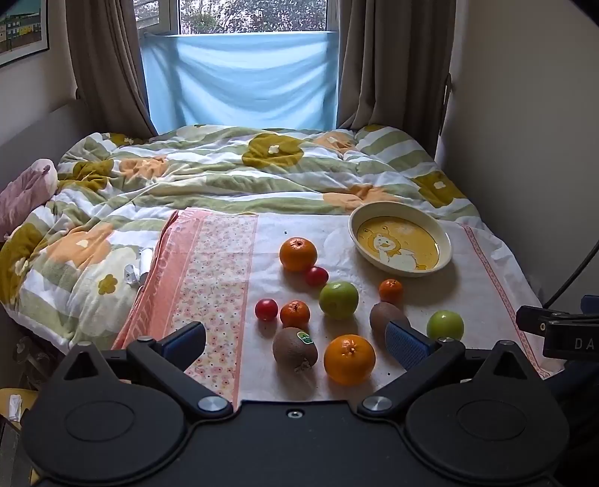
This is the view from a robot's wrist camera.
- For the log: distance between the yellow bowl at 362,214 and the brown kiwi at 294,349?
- 31.1 cm
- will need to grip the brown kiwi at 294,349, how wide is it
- 5.5 cm
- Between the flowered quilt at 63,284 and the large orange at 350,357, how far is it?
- 78.0 cm
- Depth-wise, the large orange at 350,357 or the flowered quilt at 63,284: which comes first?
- the large orange
